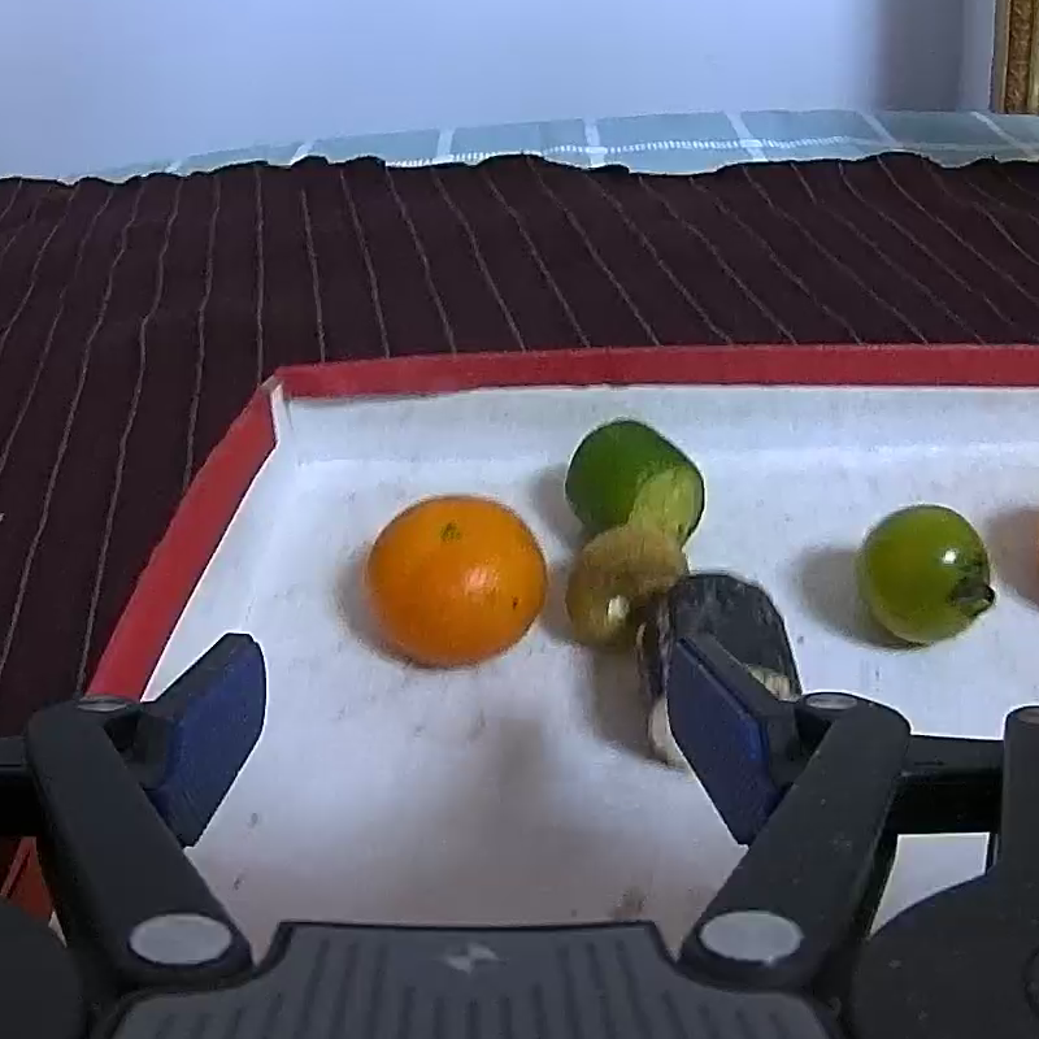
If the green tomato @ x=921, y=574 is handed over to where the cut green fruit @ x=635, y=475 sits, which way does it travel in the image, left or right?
Left
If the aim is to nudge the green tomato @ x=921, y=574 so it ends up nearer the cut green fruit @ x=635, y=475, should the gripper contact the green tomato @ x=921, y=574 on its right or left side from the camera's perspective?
Right
